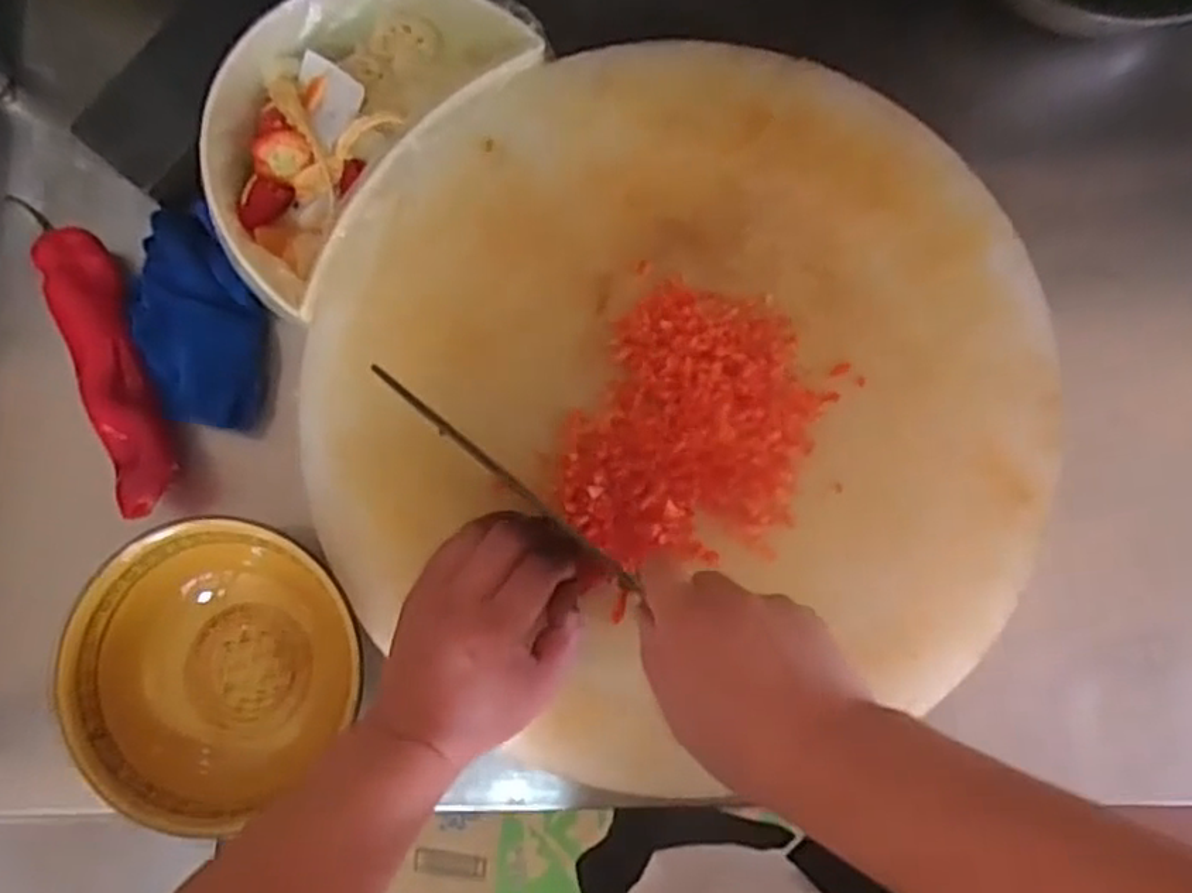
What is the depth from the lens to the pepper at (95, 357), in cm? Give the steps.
Edge pixels: (24, 200), (142, 517)
Physical size across the line of sight ≈ 22.9 cm
Size in pixels = √((142 - 24)² + (517 - 200)²) = 338 px
Focal length ≈ 900 px
Depth = focal length × physical size / size in pixels = 900 × 22.9 / 338 = 61.0 cm
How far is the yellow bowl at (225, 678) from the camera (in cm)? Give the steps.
Edge pixels: (206, 516), (206, 838)
Physical size across the line of sight ≈ 20.5 cm
Size in pixels = 838 - 516 = 322 px
Depth = focal length × physical size / size in pixels = 900 × 20.5 / 322 = 57.3 cm
